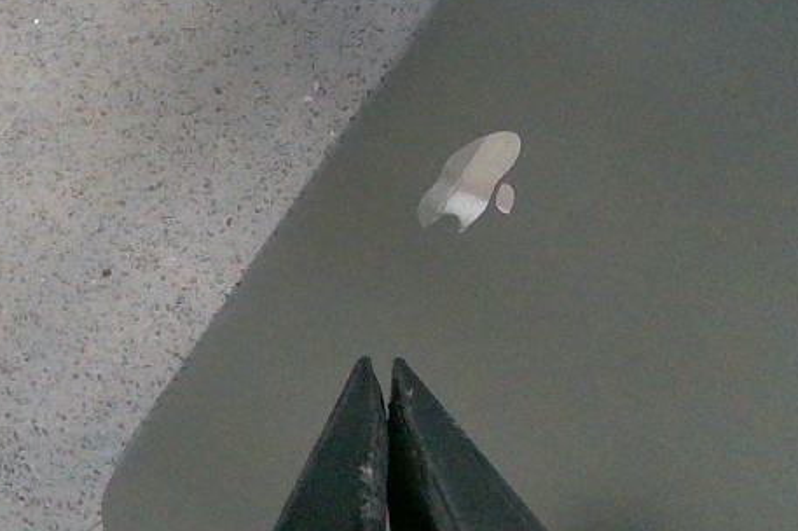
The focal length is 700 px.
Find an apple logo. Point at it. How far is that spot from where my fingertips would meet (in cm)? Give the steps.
Where the fingertips would meet: pixel (367, 385), depth ~ 10.2 cm
Apple logo: pixel (468, 182), depth ~ 25.7 cm
Forward = object depth - fingertip depth = 25.7 - 10.2 = 15.5 cm
Right of the fingertips ~ 5.1 cm
Down from the fingertips ~ -4.2 cm
Straight-line distance = sqrt(forward**2 + right**2 + down**2) = sqrt(15.5**2 + 5.1**2 + (-4.2)**2) = 16.8 cm
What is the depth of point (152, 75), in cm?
32.0
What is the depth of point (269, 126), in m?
0.295
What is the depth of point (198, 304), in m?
0.279
